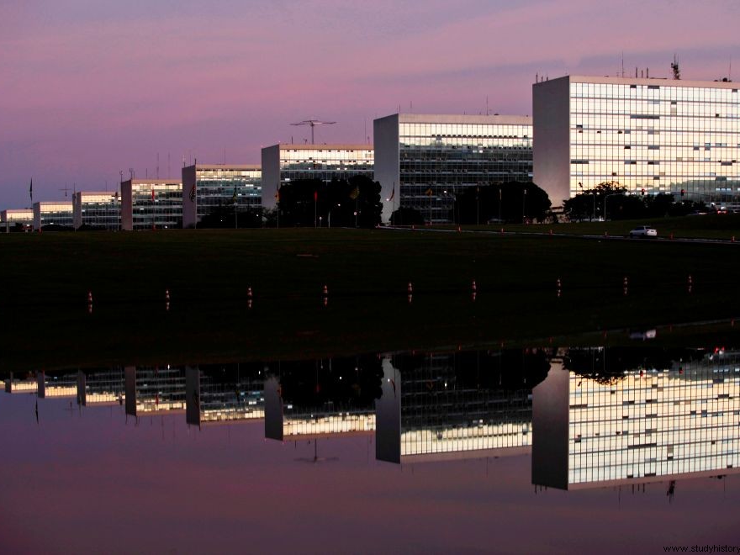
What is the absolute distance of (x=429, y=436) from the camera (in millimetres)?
17909

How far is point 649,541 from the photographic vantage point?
11876mm

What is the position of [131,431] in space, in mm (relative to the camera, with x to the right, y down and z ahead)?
(-4006, 2593, 18894)

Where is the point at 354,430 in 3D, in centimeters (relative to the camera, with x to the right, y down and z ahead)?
(-26, 259, 1906)

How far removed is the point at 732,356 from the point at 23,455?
1884 centimetres

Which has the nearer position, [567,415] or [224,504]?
[224,504]

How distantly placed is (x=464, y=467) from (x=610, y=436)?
2.99m

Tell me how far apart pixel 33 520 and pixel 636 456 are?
28.2 ft

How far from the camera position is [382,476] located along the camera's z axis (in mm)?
15391

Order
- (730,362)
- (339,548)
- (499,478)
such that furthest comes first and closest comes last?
(730,362) → (499,478) → (339,548)

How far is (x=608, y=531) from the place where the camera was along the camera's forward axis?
12297 millimetres

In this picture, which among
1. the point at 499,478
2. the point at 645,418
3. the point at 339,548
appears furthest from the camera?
the point at 645,418

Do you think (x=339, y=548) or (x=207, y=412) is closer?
(x=339, y=548)

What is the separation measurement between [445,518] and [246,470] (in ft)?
12.3

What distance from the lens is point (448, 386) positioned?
23.8 metres

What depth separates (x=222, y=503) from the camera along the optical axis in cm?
1365

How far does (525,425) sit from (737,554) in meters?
7.88

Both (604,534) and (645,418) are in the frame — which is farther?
(645,418)

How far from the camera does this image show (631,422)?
1933 centimetres

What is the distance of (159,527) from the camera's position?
41.1 ft

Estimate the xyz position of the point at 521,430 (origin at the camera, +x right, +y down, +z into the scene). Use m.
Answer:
(2.53, 2.54, 18.74)

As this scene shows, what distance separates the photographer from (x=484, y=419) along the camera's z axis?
19.9 meters

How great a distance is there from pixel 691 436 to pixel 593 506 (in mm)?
5255
